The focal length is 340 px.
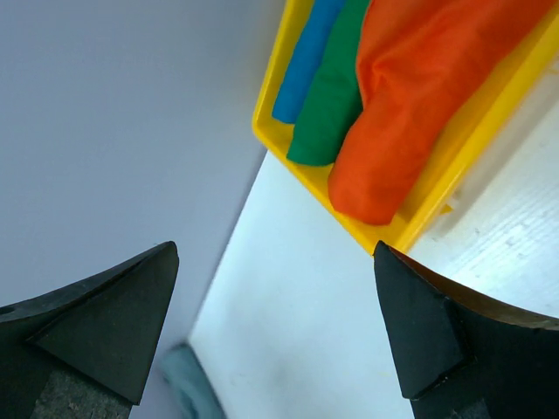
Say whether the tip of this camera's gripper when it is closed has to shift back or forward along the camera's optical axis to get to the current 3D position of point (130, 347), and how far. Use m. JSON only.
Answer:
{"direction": "back", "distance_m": 0.044}

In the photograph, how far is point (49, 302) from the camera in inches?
3.24

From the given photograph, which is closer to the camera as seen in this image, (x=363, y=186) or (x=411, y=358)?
(x=411, y=358)

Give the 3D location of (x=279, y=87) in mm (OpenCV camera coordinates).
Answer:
(-9, -139, 397)

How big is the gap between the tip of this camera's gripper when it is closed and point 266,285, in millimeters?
436

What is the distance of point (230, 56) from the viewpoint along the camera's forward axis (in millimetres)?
383

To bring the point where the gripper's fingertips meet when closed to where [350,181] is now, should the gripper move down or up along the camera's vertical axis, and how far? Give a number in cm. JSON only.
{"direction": "up", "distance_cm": 4.3}

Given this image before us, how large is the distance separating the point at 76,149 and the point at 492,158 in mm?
397

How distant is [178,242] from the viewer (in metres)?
0.577

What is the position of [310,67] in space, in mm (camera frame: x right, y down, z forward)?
(24, -140, 342)

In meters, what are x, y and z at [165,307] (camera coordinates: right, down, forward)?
(-0.048, 0.040, 0.136)

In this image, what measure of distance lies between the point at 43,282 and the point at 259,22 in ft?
1.449

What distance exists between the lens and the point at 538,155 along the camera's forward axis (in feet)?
0.834

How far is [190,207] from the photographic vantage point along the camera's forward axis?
0.530 meters

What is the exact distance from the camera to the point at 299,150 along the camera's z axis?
1.163ft

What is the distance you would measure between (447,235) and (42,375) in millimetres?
319

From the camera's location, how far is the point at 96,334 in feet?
0.287

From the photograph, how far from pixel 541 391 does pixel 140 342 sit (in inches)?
4.23

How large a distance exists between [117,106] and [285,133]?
0.181 metres

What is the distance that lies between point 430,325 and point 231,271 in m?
0.590

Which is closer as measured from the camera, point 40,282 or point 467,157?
point 467,157

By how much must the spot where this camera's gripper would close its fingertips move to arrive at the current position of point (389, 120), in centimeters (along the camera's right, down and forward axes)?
(8.8, -8.8, 12.4)

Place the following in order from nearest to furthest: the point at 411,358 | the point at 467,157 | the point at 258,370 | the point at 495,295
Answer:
the point at 411,358 < the point at 467,157 < the point at 495,295 < the point at 258,370

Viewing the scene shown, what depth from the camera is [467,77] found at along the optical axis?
244mm

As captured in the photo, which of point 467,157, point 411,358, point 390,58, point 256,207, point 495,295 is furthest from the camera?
point 256,207

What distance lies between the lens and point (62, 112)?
0.321 m

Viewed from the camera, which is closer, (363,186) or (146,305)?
(146,305)
